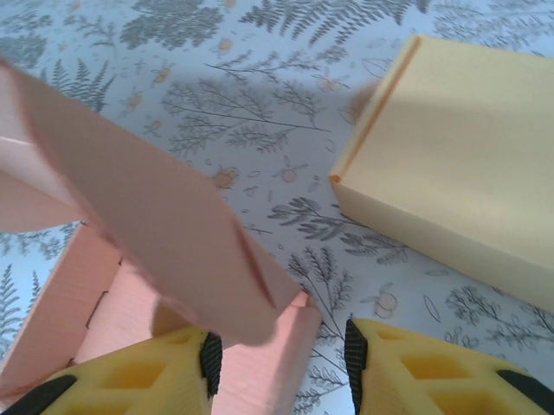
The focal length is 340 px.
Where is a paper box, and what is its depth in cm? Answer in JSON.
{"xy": [445, 166], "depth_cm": 15.6}
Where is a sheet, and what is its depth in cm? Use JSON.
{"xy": [241, 86], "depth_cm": 27.0}
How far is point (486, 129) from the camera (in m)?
0.16
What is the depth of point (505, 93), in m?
0.16
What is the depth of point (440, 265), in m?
0.18
